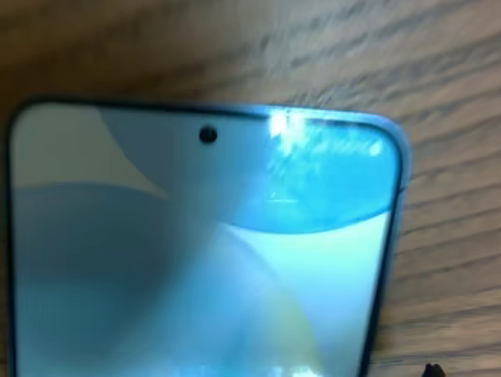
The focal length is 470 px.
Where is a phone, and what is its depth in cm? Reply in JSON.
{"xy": [201, 218], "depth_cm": 9.5}
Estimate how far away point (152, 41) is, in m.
0.09
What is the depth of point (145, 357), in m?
0.10
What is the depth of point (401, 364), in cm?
11.0
